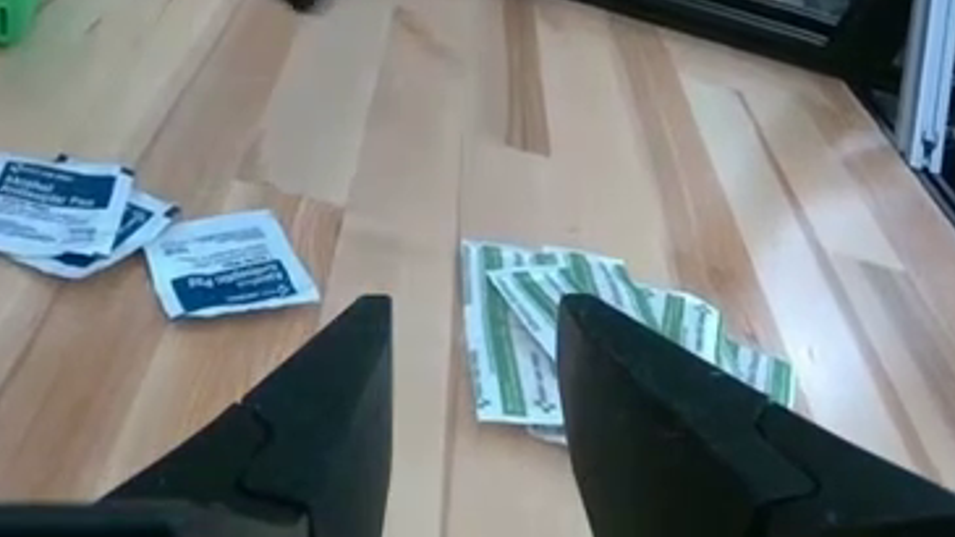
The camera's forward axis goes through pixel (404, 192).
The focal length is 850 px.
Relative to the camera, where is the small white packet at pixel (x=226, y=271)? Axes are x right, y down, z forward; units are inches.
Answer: (-2.3, 1.0, 10.9)
